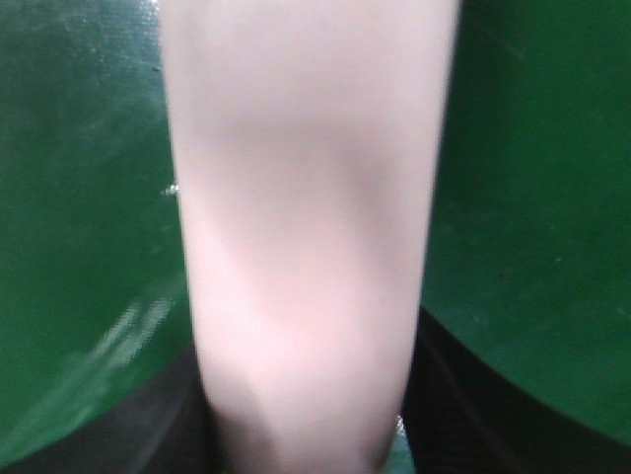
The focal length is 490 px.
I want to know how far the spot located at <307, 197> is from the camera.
Approximately 7.7 cm.
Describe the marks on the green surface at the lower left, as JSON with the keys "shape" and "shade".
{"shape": "streaks", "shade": "pale"}
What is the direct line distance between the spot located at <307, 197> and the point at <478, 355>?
About 10.2 cm.
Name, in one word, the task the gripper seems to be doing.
Grasping
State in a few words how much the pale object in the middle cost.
Can't tell from the photo.
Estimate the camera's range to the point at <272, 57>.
I'd estimate 7.0 cm.
